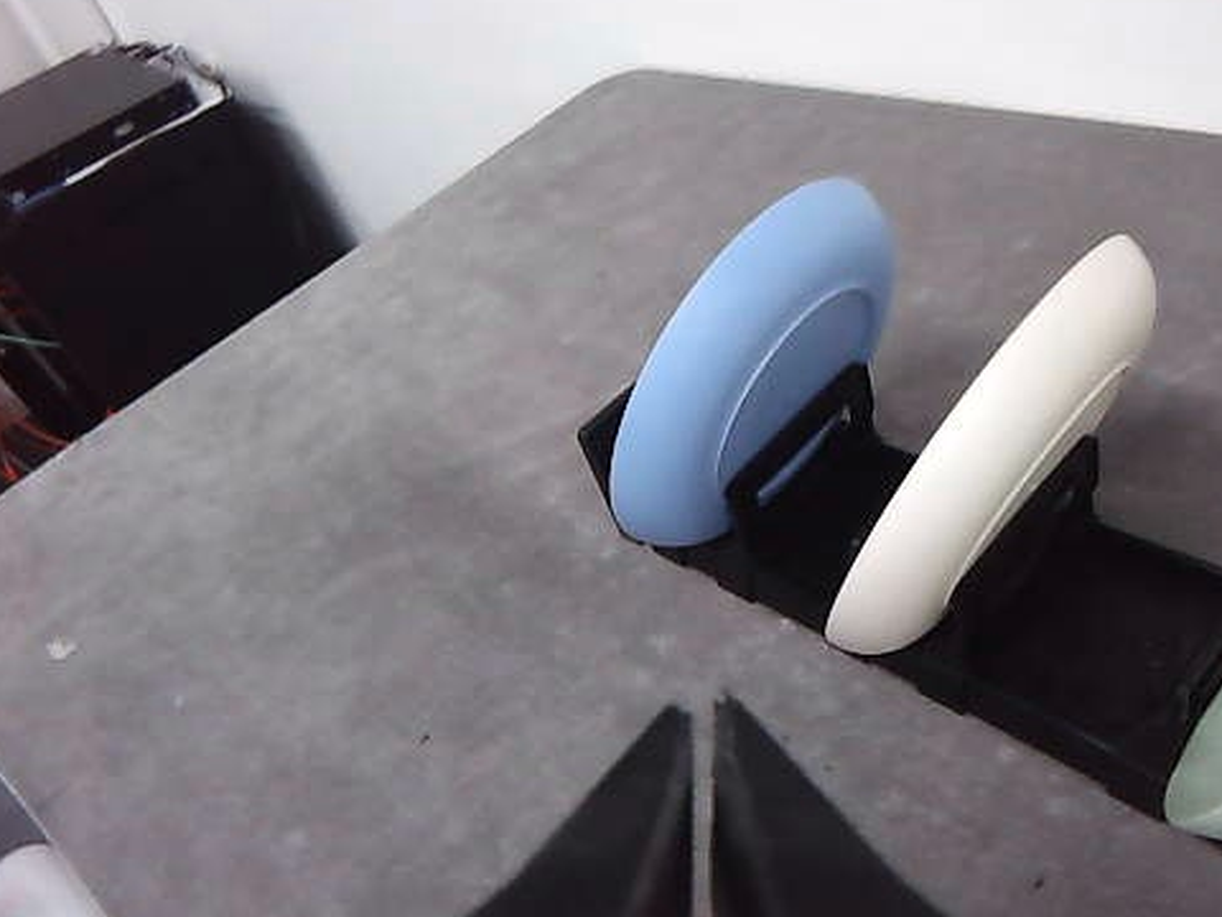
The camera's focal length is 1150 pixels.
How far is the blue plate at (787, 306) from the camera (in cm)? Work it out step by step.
Real size ≈ 18.5 cm
Edges: (617, 517), (877, 207)
Size in the image = √((877 - 617)² + (517 - 207)²) = 405 px
Depth = focal length × real size / size in the image = 1150 × 18.5 / 405 = 52.5 cm
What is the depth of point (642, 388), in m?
0.481
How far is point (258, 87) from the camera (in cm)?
178.2
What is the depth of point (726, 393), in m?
0.487
